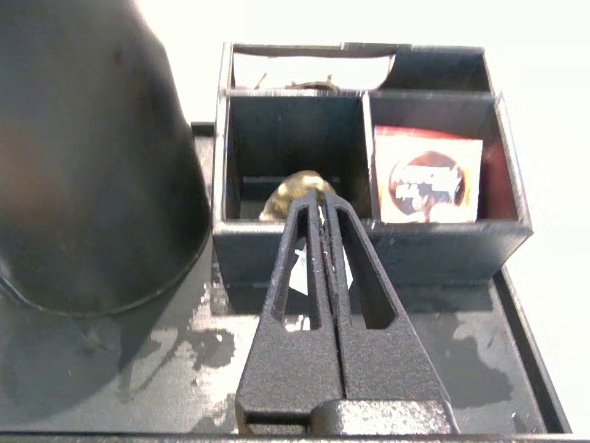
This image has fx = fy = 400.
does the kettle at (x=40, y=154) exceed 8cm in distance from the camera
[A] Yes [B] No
[A] Yes

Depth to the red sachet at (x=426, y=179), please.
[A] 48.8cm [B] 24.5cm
[B] 24.5cm

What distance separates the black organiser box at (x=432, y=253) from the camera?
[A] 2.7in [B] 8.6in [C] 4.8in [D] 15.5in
[B] 8.6in

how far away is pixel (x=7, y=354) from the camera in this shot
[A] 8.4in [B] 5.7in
[A] 8.4in

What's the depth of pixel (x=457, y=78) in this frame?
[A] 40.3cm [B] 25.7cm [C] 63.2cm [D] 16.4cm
[B] 25.7cm

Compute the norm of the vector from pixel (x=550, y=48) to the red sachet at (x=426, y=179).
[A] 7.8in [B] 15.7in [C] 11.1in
[C] 11.1in

